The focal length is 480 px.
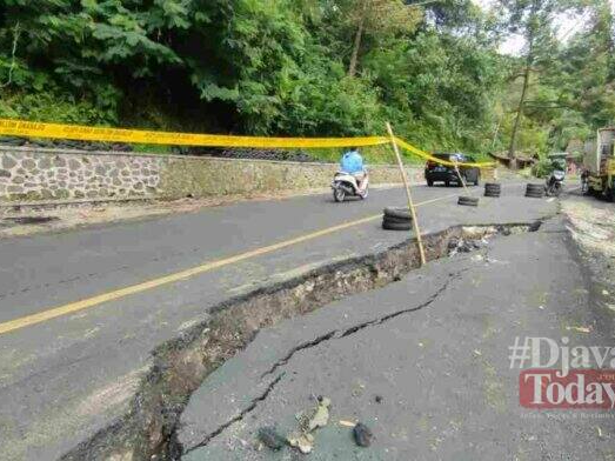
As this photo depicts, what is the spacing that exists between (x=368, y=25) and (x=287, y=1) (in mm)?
8280

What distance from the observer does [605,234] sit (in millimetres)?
9195

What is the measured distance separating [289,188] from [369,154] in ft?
29.5

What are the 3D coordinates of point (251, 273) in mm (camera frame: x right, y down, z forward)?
(-582, 439, 4864)

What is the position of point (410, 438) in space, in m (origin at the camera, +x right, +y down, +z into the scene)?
(0.53, 1.07, 2.52)

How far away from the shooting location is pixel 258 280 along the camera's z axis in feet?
15.2

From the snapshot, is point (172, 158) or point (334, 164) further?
point (334, 164)

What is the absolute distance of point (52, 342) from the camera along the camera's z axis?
302 centimetres

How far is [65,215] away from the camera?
8022 mm

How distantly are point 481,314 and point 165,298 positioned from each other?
9.05ft

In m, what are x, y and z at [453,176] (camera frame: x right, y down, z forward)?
(5.92, -2.19, 20.07)

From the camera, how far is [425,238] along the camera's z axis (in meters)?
7.34

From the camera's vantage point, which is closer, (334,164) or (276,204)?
(276,204)

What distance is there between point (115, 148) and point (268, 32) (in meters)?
5.00

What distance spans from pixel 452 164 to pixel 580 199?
435 centimetres

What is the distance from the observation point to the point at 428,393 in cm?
295

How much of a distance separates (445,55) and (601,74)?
655 inches

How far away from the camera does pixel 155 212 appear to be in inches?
350

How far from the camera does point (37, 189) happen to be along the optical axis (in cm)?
826

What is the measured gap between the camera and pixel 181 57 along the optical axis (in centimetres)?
1093

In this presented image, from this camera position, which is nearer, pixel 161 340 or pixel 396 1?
pixel 161 340

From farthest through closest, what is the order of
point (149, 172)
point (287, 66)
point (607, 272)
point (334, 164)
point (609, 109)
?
point (609, 109), point (334, 164), point (287, 66), point (149, 172), point (607, 272)

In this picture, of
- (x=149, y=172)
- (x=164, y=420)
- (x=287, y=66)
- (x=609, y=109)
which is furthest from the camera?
(x=609, y=109)
